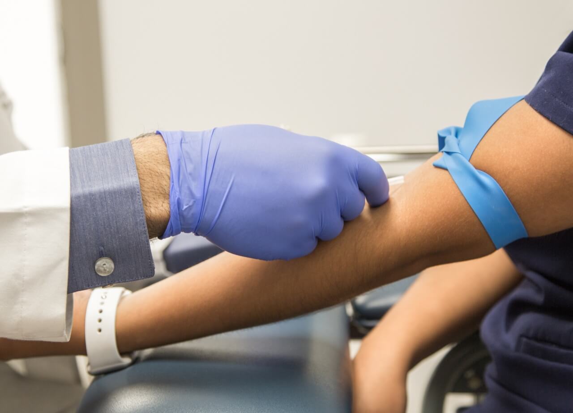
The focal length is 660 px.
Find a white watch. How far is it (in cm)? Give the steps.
Pixel: (104, 331)
Endpoints: (104, 288), (104, 372)
Apparent span = 372 - 288 = 84 px
True span ~ 6.0 cm
Distance from the camera = focal length * true span / apparent span = 660 * 6.0 / 84 = 47.1 cm
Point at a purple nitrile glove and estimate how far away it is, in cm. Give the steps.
Pixel: (267, 188)
Endpoints: (171, 185), (387, 195)
Apparent span = sqrt((387 - 171)**2 + (195 - 185)**2) = 216 px
True span ~ 14.4 cm
Distance from the camera = focal length * true span / apparent span = 660 * 14.4 / 216 = 44.0 cm
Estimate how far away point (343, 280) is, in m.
0.463
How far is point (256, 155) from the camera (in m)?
0.440
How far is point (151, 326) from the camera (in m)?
0.482
